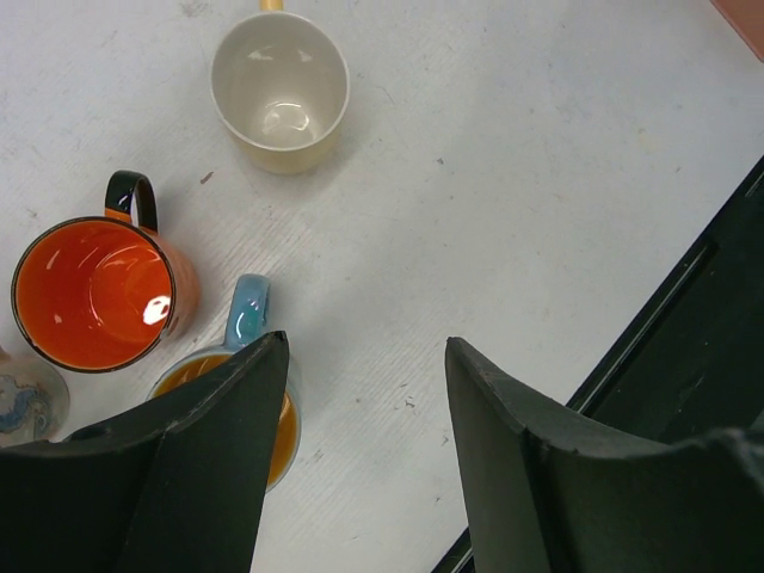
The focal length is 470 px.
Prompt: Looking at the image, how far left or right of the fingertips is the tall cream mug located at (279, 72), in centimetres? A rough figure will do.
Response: Left: 7 centimetres

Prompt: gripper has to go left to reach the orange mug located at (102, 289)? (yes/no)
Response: Yes

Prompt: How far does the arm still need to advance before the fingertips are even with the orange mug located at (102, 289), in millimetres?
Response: About 128 millimetres

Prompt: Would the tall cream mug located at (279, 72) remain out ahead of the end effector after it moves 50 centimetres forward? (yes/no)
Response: No

